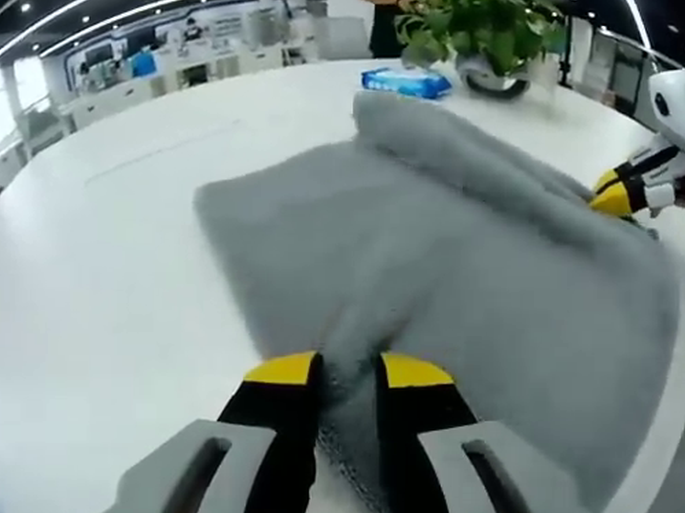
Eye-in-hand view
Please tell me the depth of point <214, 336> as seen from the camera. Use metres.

approximately 0.139m

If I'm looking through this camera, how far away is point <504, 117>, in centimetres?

approximately 42.8cm

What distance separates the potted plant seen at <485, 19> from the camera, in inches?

approximately 15.1in

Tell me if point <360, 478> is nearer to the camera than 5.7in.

yes

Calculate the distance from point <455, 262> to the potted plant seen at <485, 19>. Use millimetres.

approximately 570mm

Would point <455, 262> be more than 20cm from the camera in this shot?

no

